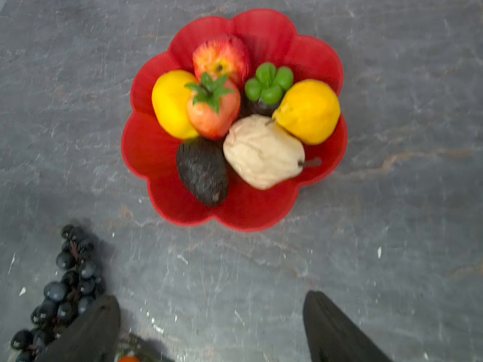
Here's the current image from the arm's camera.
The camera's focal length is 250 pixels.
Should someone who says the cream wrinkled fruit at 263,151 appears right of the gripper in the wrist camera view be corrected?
No

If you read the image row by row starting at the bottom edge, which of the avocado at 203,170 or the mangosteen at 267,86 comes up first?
The avocado

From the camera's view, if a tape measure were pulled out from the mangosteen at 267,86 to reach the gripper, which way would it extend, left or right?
Left

